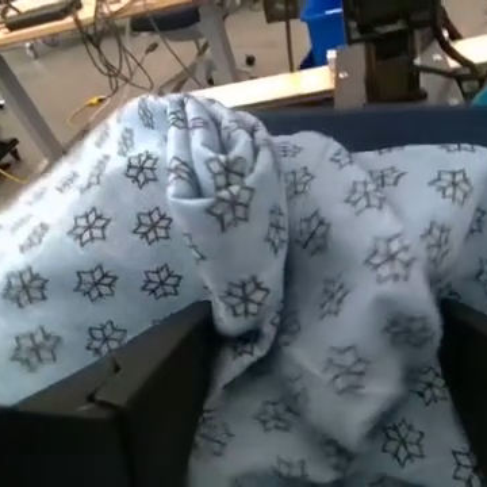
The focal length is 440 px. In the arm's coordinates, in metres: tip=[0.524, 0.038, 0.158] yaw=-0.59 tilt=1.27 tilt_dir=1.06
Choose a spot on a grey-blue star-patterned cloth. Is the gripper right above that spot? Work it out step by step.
Grey-blue star-patterned cloth: at (292, 257)
Where the gripper would land: (322, 323)
Offset right in the image ≈ -0.002 m
Offset up in the image ≈ 0.003 m
Image right, in the arm's axes = (cos(yaw), sin(yaw)) = (cos(-0.59), sin(-0.59)) = (0.831, -0.556)
Image up, in the arm's axes = (-sin(yaw), cos(yaw)) = (0.556, 0.831)
Move = offset right × image right + offset up × image up = -0.002 × (0.831, -0.556) + 0.003 × (0.556, 0.831) = (0.000, 0.004) m
Target = tip + move = (0.524, 0.038) + (0.000, 0.004) = (0.524, 0.042) m
Distance to move = √(0.000² + 0.004²) = 0.004 m
Lined up (within 0.02 m)? 0.004 < 0.02, so yes
